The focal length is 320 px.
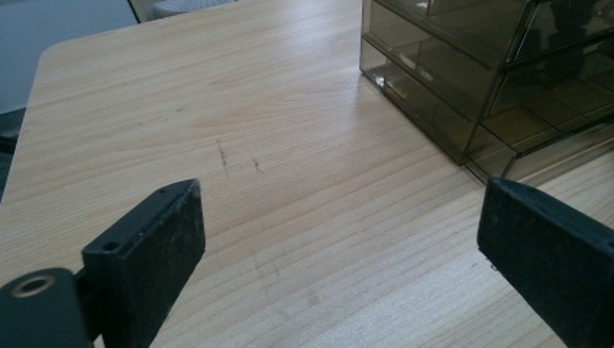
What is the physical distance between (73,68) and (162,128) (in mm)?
167

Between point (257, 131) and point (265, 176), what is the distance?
0.047 m

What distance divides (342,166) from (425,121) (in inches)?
2.67

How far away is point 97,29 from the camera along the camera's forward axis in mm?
1115

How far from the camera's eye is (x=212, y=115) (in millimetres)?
260

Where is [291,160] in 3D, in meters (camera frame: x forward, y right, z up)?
(0.221, -0.011, 0.010)

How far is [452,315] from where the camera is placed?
14.8cm

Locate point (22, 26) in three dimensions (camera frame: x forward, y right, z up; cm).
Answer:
(101.5, -92.4, 47.8)

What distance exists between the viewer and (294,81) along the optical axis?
0.930 ft

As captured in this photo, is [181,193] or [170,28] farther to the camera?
[170,28]

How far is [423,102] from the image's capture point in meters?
0.216

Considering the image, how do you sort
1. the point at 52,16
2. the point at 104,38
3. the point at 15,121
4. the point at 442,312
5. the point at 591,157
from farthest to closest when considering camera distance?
the point at 15,121
the point at 52,16
the point at 104,38
the point at 591,157
the point at 442,312

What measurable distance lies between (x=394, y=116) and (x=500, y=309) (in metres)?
0.147

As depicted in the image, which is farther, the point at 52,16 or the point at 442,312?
the point at 52,16

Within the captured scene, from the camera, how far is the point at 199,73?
0.304 meters

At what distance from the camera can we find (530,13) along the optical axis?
5.28 inches

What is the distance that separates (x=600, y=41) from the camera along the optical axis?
173mm

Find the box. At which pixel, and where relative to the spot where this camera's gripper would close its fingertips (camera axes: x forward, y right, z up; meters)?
(464, 65), offset (0.058, 0.077, 0.067)
